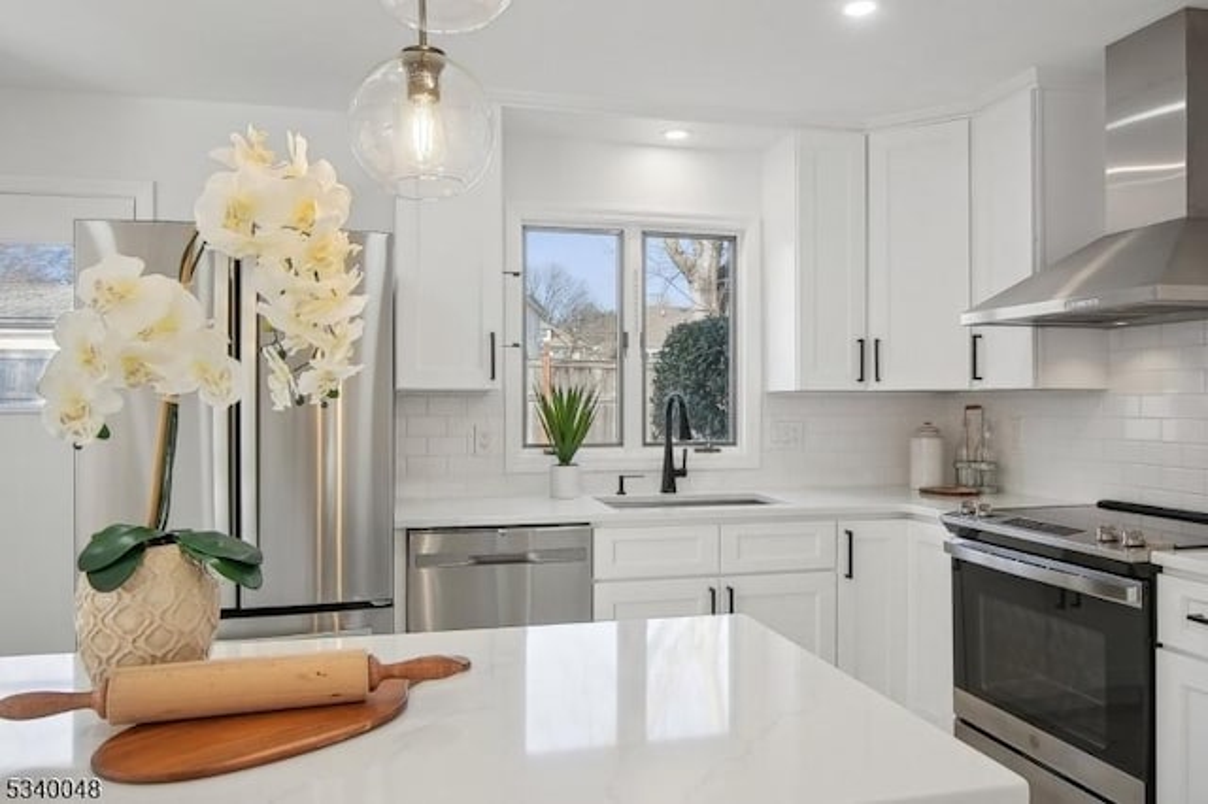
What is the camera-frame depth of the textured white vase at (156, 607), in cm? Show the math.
Edge pixels: (75, 630), (220, 592)
True span parallel to the image plane: about 17.8 cm
Span in pixels = sqrt((220 - 75)^2 + (630 - 592)^2) = 150 px
Focal length: about 880 px
Depth = focal length * true span / span in pixels = 880 * 17.8 / 150 = 104.4 cm
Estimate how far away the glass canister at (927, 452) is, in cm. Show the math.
Edge pixels: (926, 422), (926, 488)
True span parallel to the image plane: about 28.6 cm
Span in pixels = 488 - 422 = 66 px
Depth = focal length * true span / span in pixels = 880 * 28.6 / 66 = 381.3 cm
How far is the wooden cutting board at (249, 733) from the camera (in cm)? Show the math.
Edge pixels: (92, 765), (405, 709)
True span parallel to the image plane: about 35.0 cm
Span in pixels = sqrt((405 - 92)^2 + (765 - 709)^2) = 318 px
Depth = focal length * true span / span in pixels = 880 * 35.0 / 318 = 96.9 cm
